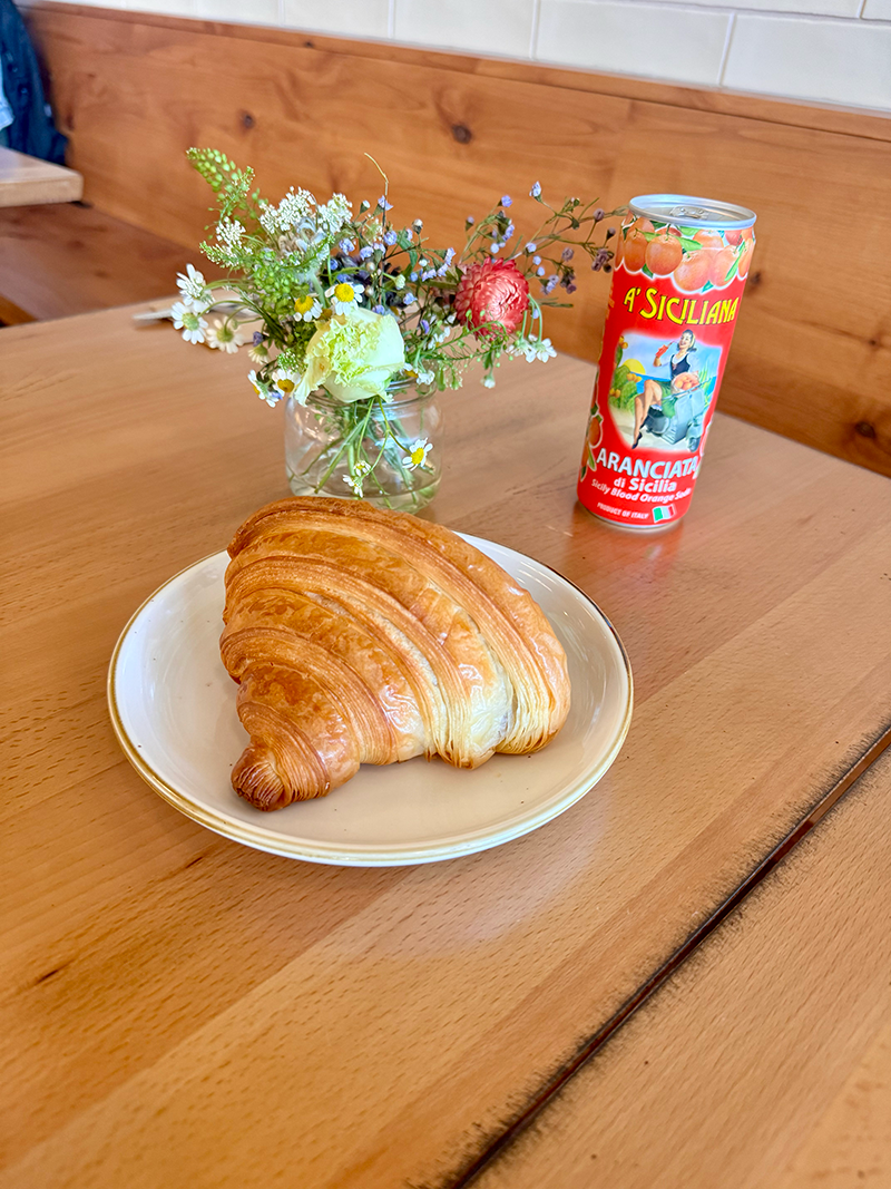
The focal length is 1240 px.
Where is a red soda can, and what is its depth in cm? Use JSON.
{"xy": [662, 356], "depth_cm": 54.7}
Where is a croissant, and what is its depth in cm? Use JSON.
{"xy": [377, 650], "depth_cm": 42.6}
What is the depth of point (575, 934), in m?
0.404
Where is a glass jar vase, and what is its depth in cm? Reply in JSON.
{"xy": [366, 447], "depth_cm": 58.0}
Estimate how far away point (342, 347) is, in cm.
48.4
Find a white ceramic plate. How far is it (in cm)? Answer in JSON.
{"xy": [375, 800], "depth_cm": 42.7}
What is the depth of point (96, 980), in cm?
38.1
